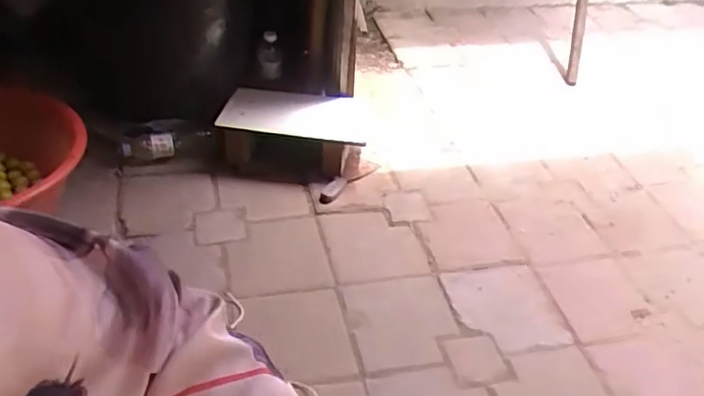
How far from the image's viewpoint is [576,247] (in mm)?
1332

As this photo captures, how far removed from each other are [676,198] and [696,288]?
10.84 inches

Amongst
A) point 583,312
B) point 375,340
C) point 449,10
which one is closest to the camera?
point 375,340

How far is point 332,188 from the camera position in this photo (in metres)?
1.36

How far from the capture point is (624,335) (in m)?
1.16

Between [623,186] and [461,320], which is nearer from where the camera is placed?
[461,320]

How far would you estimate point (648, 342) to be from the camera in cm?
114.9

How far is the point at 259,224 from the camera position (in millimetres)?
1307

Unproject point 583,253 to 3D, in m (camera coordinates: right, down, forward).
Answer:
(0.498, 0.120, 1.307)

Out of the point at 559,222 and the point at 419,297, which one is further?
the point at 559,222

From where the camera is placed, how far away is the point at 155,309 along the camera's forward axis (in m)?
0.29

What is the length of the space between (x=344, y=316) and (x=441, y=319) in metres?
0.18

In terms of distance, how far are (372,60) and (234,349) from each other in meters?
1.65

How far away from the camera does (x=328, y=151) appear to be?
1.37m

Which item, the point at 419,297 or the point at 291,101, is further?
the point at 291,101

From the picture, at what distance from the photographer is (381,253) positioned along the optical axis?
1.27 m

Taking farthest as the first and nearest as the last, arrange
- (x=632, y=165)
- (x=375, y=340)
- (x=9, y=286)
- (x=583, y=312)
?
(x=632, y=165), (x=583, y=312), (x=375, y=340), (x=9, y=286)

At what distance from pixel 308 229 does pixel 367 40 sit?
904mm

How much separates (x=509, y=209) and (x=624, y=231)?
25.8 centimetres

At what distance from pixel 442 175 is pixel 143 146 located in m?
0.70

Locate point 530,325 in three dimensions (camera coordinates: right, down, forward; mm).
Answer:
(334, 239, 1140)

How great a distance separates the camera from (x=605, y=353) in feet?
3.68

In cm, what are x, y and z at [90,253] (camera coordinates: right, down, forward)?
(-13.1, 2.7, 30.4)
